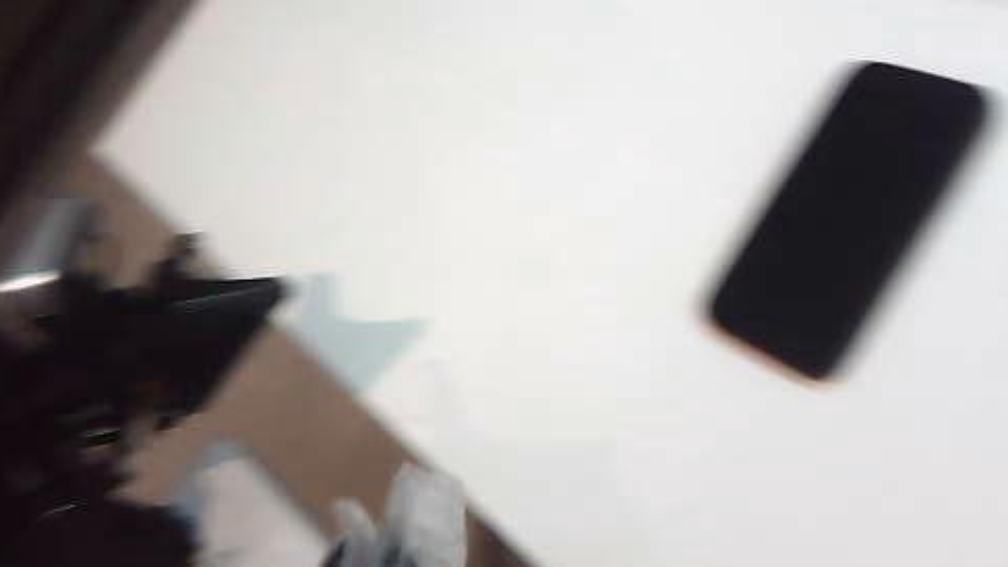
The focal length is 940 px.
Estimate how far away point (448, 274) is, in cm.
63.0
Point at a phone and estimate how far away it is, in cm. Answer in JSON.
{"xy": [826, 245], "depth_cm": 46.8}
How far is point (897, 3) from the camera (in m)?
0.52
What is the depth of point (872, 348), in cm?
44.2
